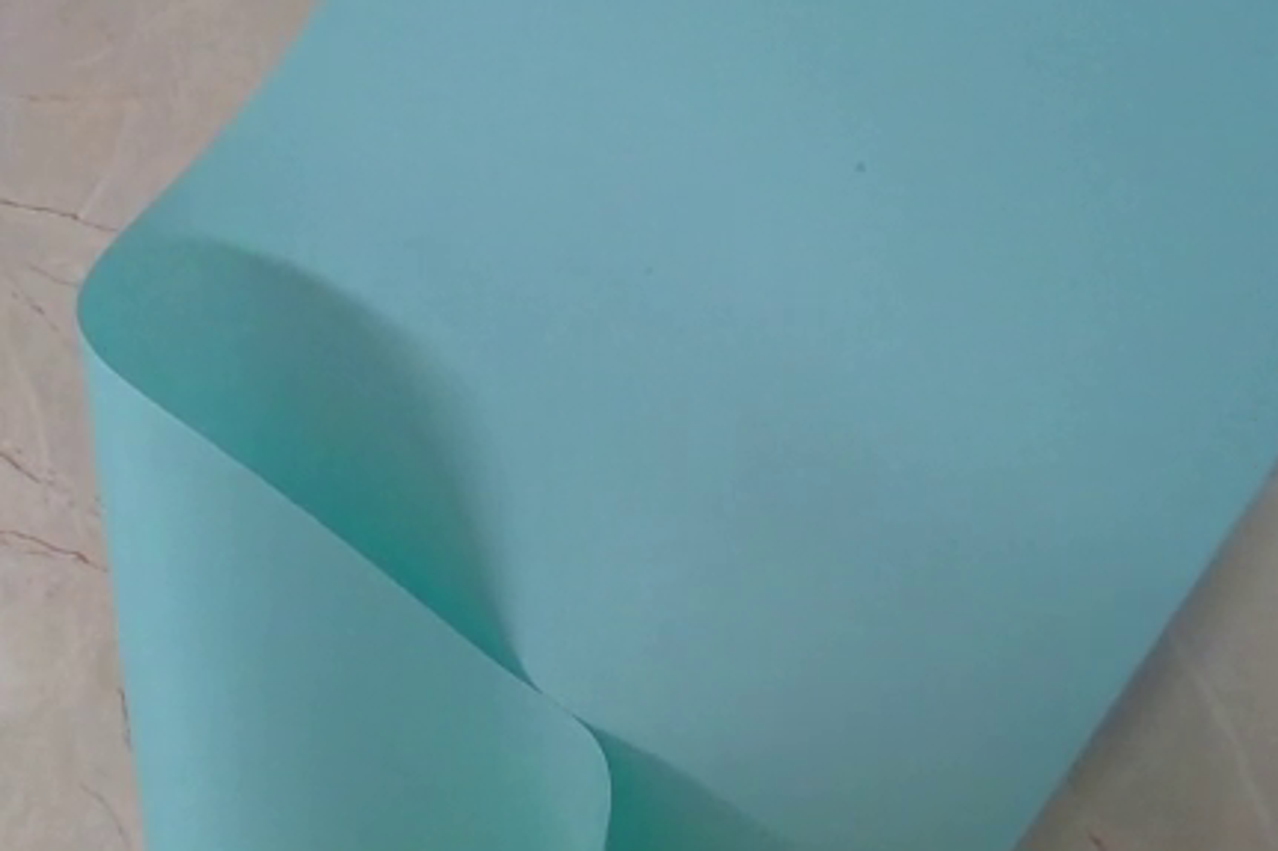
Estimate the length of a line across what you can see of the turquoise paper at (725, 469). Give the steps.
Actual size ~ 10.2 cm
Opposite edges: (102, 469), (1267, 469)
Apparent size = 1267 - 102 = 1165 px
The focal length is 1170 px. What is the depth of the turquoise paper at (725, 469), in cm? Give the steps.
Distance = focal length * actual size / apparent size = 1170 * 10.2 / 1165 = 10.2 cm
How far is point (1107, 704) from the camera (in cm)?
8.5
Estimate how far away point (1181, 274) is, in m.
0.085
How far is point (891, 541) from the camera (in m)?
0.091
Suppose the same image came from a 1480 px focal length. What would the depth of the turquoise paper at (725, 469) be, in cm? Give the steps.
Distance = focal length * actual size / apparent size = 1480 * 10.2 / 1165 = 13.0 cm
